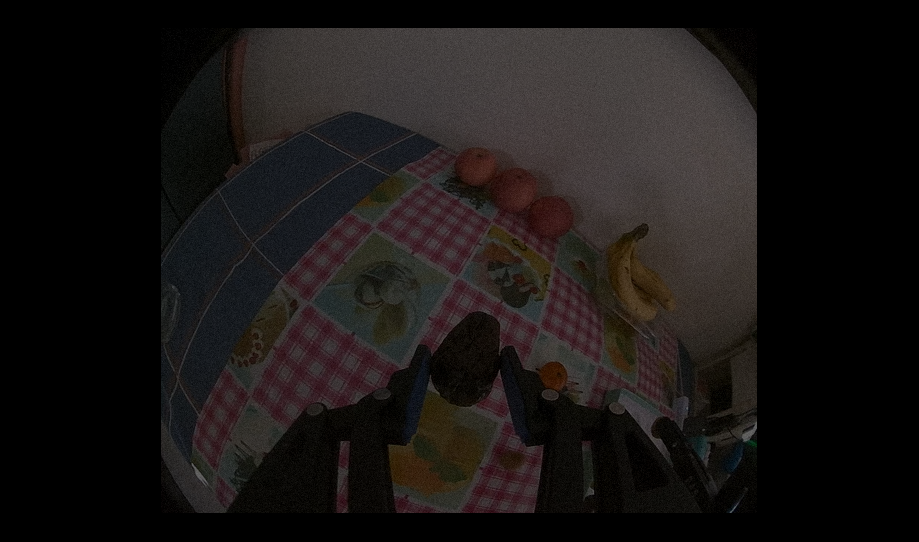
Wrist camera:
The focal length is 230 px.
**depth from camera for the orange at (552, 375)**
23.5 centimetres

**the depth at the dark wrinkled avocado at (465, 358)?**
10.9 centimetres

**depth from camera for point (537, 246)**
35.8 centimetres

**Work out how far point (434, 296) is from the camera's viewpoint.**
25.5 centimetres

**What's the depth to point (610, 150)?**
28.1 centimetres

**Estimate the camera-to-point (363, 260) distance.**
24.4 centimetres

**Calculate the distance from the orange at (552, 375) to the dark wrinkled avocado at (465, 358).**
17.4 centimetres

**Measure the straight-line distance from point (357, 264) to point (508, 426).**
24.7 centimetres

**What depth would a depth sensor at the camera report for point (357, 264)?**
23.9 centimetres

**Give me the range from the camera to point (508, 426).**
21.7 centimetres

